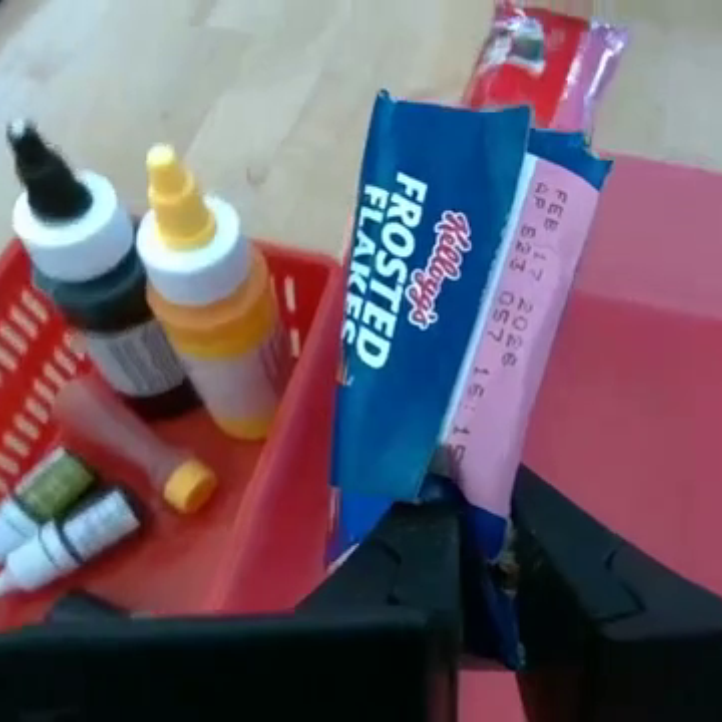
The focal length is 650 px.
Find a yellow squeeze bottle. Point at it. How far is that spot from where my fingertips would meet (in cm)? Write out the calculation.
Where the fingertips would meet: at (472, 480), depth ≈ 11.0 cm
Yellow squeeze bottle: at (213, 303), depth ≈ 17.2 cm
Ahead = object depth − fingertip depth = 17.2 − 11.0 = 6.2 cm
Right of the fingertips ≈ -6.3 cm
Down from the fingertips ≈ -3.6 cm
Total distance = √(ahead² + right² + down²) = √(6.2² + (-6.3)² + (-3.6)²) = 9.5 cm
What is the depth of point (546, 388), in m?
0.256
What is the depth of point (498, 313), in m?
0.082
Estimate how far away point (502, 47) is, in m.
0.159
